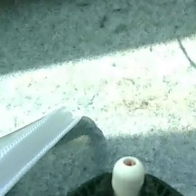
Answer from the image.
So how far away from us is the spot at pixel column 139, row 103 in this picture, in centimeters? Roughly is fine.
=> 29 cm
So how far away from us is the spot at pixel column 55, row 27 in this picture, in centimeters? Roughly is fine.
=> 35 cm
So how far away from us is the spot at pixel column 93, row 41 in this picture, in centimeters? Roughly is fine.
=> 32 cm
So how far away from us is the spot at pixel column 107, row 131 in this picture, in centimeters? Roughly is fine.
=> 29 cm
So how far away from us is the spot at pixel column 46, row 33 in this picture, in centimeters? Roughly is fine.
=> 35 cm
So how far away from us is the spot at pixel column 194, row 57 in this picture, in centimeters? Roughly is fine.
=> 28 cm
